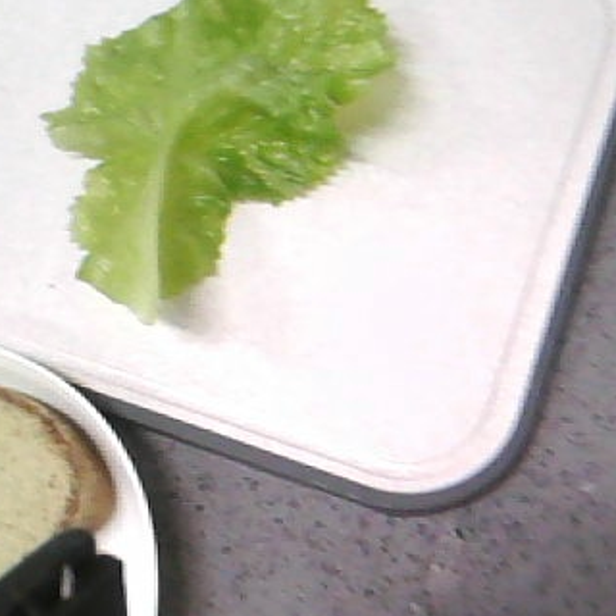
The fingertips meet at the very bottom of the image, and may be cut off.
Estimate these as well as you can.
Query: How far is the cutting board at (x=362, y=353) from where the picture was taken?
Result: about 32.2 centimetres
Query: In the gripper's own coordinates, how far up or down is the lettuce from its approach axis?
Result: up 2.4 centimetres
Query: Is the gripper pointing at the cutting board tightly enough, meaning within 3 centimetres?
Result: nope
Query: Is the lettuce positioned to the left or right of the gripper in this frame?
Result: left
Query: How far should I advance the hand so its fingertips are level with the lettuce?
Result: about 25.7 centimetres
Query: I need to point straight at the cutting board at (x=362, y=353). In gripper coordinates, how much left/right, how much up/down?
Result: left 1.7 centimetres and down 4.9 centimetres
